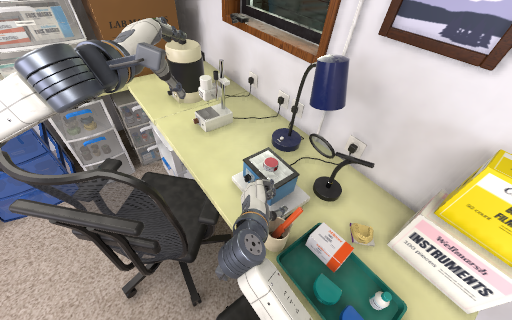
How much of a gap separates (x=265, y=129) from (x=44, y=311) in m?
1.554

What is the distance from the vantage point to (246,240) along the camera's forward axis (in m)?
0.340

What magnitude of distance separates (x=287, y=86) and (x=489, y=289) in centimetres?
105.4

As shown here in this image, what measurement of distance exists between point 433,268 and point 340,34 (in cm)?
86.4

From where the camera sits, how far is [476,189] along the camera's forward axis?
1.796 ft

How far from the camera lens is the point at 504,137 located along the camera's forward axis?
2.010ft

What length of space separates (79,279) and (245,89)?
1.558m

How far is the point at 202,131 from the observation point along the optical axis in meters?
1.177

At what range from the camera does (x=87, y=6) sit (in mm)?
1300

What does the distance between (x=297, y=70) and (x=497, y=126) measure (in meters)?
0.755

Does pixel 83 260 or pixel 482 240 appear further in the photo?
pixel 83 260

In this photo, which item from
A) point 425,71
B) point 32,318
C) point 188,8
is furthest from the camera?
point 188,8

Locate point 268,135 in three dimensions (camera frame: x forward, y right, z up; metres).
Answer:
(1.190, 0.067, 0.131)

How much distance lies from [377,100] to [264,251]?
764 mm

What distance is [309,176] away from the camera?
1001mm

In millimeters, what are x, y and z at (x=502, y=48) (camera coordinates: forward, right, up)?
(540, 596, 270)

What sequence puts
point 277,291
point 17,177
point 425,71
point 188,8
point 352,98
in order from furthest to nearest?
point 188,8, point 352,98, point 425,71, point 17,177, point 277,291

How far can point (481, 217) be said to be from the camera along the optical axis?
562 millimetres

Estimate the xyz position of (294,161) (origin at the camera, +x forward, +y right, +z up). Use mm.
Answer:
(1063, 183, -7)

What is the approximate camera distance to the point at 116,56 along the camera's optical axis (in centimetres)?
28.7

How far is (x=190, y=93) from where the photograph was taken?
1.315 metres

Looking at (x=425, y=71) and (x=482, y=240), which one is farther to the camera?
(x=425, y=71)

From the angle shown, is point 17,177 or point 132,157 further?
point 132,157
